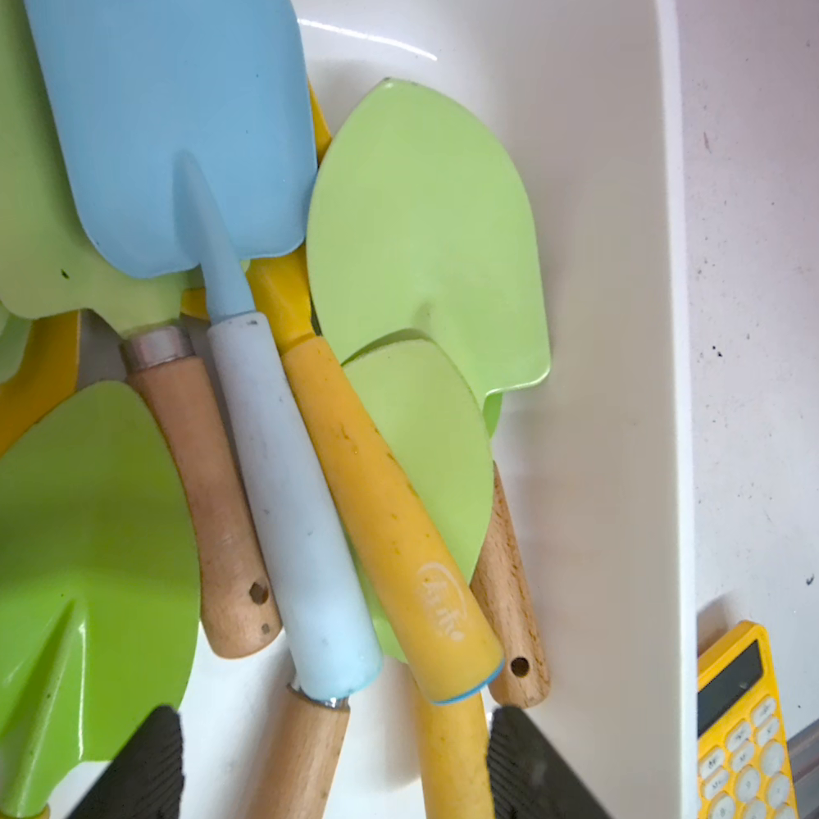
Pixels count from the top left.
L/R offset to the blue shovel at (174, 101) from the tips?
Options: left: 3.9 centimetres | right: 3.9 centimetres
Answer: left: 3.9 centimetres
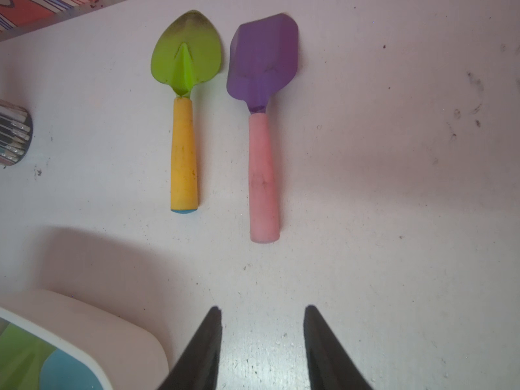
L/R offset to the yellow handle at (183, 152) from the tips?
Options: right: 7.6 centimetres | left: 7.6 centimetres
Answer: left: 7.6 centimetres
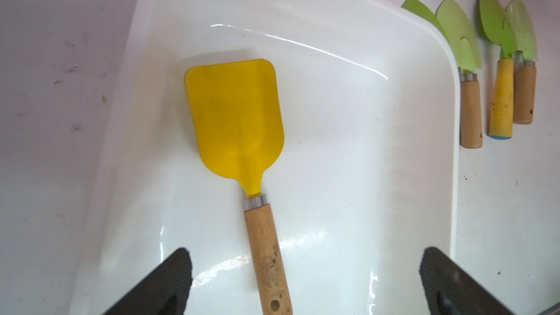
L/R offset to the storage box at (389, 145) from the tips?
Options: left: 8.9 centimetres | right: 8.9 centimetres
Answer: right: 8.9 centimetres
